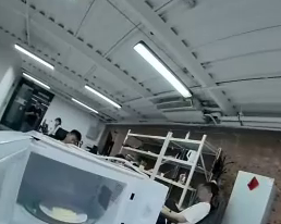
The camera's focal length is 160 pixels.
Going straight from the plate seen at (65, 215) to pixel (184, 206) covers 2.52 m.
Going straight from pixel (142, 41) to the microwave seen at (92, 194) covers 2.08 m.
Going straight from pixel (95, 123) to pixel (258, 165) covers 4.73 m.
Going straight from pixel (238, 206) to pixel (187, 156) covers 1.34 m.
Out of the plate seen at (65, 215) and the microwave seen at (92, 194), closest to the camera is the plate.
